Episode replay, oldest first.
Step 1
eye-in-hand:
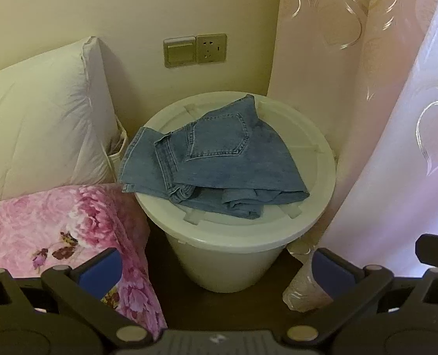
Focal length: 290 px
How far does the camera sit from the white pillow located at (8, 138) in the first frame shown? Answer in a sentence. It's roughly 51.8 cm from the lens.
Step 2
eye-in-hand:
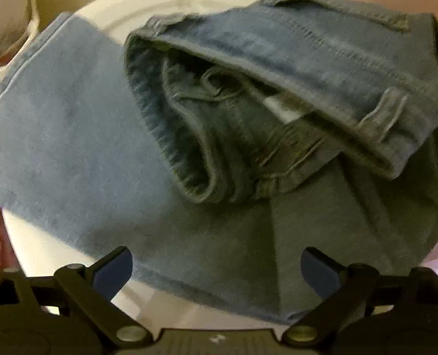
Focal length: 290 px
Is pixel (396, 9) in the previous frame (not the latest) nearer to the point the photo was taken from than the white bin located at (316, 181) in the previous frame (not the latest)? yep
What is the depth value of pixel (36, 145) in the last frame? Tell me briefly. About 17.8 cm.
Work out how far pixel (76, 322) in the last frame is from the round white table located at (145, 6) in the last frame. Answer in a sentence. That's roughly 33.2 cm.
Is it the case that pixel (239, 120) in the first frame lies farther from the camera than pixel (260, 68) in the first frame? nope
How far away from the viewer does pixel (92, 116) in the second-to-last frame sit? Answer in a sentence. The depth is 62.5 cm.
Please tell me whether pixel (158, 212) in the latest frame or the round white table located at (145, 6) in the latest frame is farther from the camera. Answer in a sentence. The farther one is the round white table located at (145, 6) in the latest frame.
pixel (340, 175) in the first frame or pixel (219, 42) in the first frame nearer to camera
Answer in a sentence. Pixel (340, 175) in the first frame is closer.
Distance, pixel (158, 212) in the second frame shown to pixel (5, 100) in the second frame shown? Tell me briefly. Best guess: 15.5 cm.
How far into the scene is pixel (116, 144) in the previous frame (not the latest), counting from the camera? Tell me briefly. 75.8 cm.
